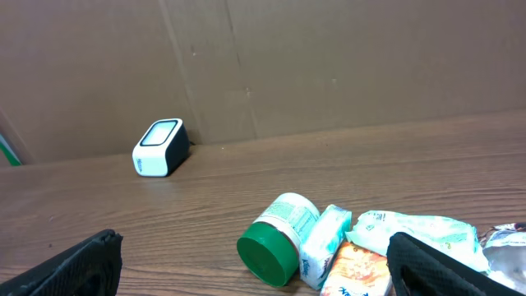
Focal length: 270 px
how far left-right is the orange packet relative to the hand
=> right 91 mm
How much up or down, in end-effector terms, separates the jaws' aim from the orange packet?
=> down 143 mm
